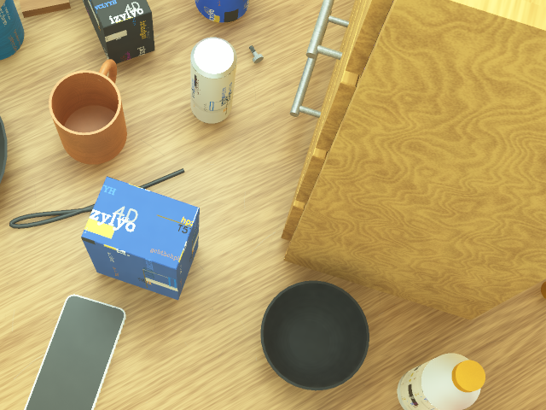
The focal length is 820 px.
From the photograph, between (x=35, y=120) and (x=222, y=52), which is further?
(x=35, y=120)

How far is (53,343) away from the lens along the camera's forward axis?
93.8cm

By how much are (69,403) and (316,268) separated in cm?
32.5

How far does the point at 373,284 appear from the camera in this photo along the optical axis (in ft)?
3.236

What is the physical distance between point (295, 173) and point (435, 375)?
1.066 ft

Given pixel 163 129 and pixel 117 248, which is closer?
pixel 117 248

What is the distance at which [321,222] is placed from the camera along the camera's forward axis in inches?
32.80

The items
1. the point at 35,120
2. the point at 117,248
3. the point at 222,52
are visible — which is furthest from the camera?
the point at 35,120

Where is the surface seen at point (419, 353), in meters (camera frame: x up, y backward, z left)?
(-0.178, -0.984, -0.176)

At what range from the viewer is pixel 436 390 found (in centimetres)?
83.6

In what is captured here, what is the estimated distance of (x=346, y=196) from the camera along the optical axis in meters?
0.745

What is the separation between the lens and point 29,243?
3.215 feet

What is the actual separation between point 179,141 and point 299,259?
0.715ft

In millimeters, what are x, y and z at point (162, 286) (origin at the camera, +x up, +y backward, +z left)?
(-92, -930, 125)

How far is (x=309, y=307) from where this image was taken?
97.7 centimetres

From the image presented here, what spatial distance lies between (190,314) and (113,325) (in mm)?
90

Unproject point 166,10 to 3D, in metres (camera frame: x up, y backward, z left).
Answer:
(0.260, -1.095, 0.142)

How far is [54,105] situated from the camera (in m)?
0.956

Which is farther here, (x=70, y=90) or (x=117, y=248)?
(x=70, y=90)

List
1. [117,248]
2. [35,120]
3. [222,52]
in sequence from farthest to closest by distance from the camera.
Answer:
[35,120] → [222,52] → [117,248]

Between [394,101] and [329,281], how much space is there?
47.2 centimetres

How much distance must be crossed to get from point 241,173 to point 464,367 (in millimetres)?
381

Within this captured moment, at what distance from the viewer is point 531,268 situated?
778mm
